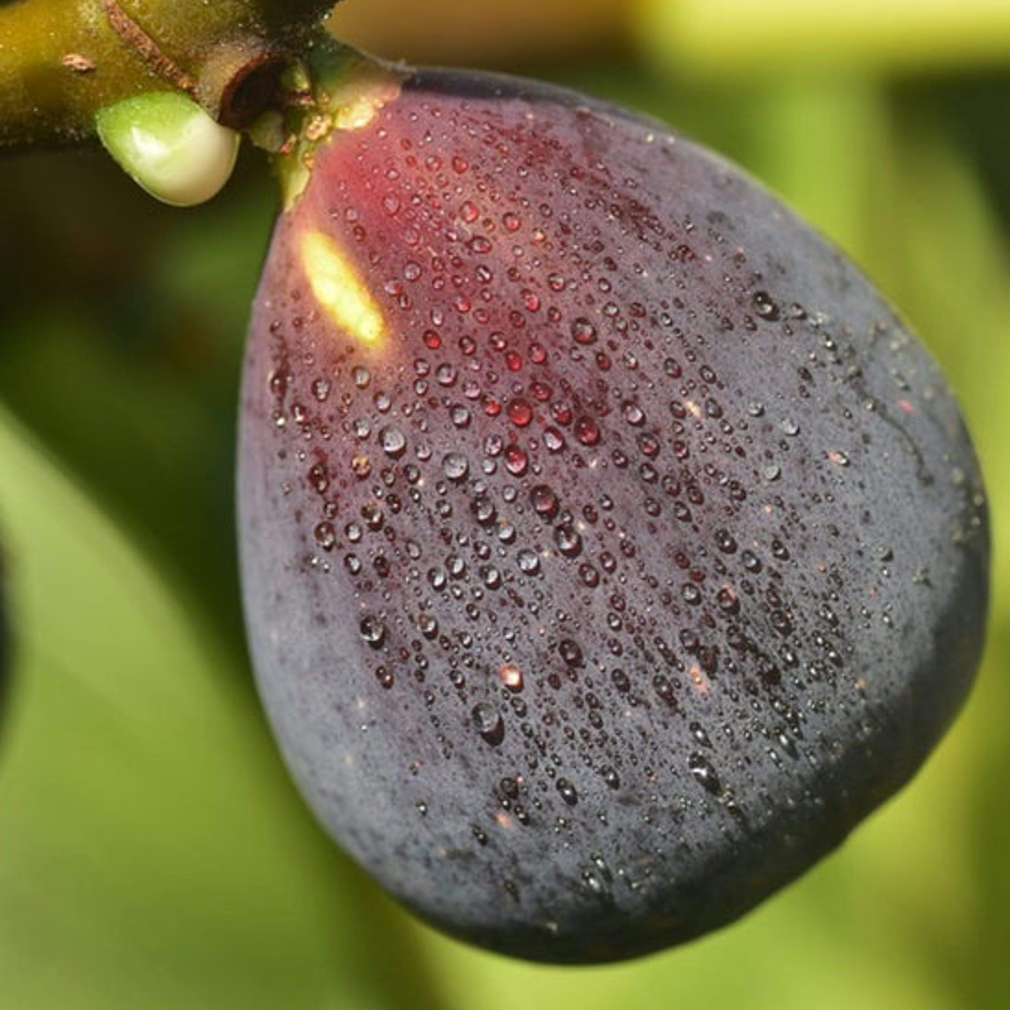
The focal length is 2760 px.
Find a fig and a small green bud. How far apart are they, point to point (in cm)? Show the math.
Fig: pixel (586, 521), depth ≈ 15.2 cm
Small green bud: pixel (168, 146), depth ≈ 14.8 cm
Difference across the image ≈ 3.0 cm
Depth difference = 15.2 - 14.8 = 0.4 cm
Distance = sqrt(difference across the image^2 + depth difference^2) = sqrt(3.0^2 + 0.4^2) = 3.0 cm
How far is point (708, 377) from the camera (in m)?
0.155
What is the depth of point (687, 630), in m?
0.153
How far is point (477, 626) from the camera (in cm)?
15.2
